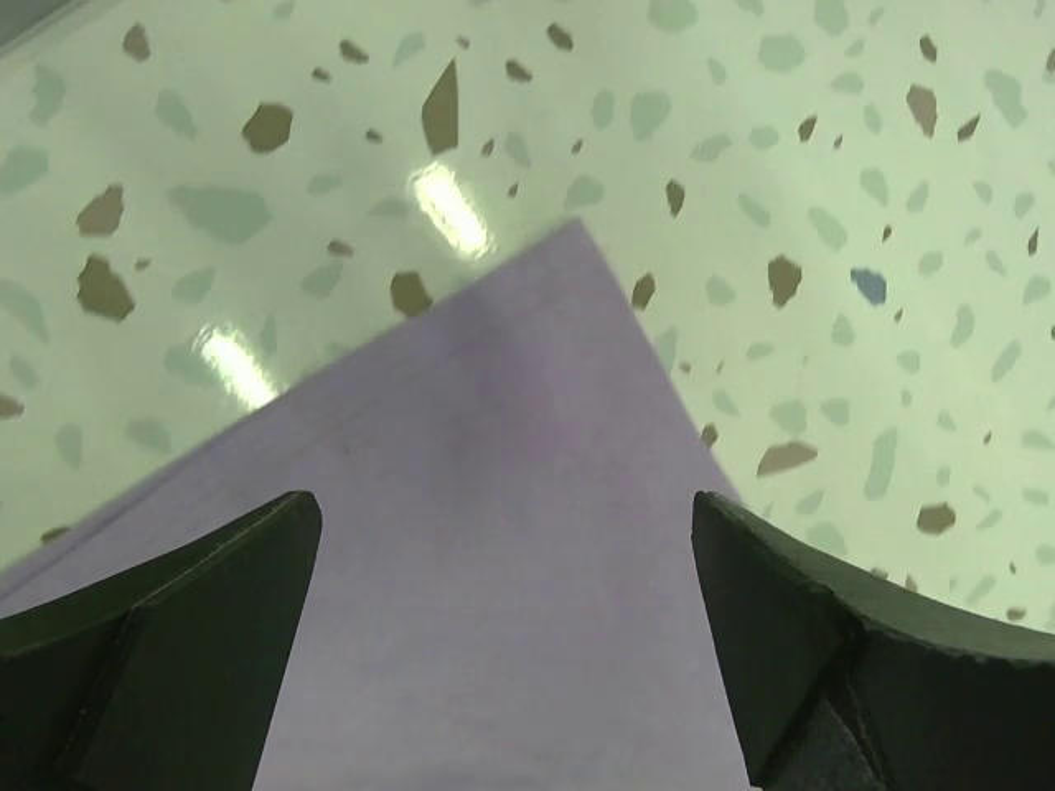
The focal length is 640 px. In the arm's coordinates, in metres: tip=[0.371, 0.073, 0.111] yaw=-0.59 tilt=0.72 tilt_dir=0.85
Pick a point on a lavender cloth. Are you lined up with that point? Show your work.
Lavender cloth: pixel (503, 462)
Spot straight below the gripper: (483, 430)
Error right in the picture ≈ 0.008 m
Error up in the picture ≈ -0.013 m
Picture right, in the arm's axes = (cos(yaw), sin(yaw)) = (cos(-0.59), sin(-0.59)) = (0.831, -0.556)
Picture up, in the arm's axes = (-sin(yaw), cos(yaw)) = (0.556, 0.831)
Move = error right × picture right + error up × picture up = 0.008 × (0.831, -0.556) + (-0.013) × (0.556, 0.831) = (-0.001, -0.015) m
Goal = tip + move = (0.371, 0.073) + (-0.001, -0.015) = (0.370, 0.058) m
Length of the move = √((-0.001)² + (-0.015)²) = 0.015 m
Lined up (within 0.02 m)? 0.015 < 0.02, so yes
